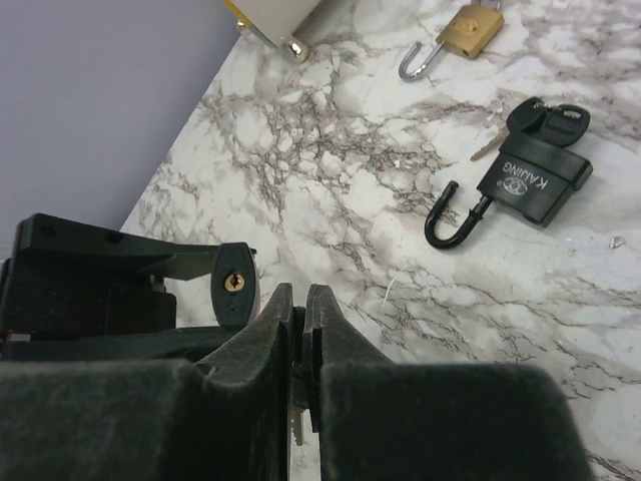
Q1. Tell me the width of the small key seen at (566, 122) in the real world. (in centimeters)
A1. Approximately 2.7 cm.

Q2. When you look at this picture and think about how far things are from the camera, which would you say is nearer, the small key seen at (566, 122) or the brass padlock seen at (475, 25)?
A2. The small key.

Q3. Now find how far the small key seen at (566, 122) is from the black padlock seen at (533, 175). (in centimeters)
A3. Approximately 4.3 cm.

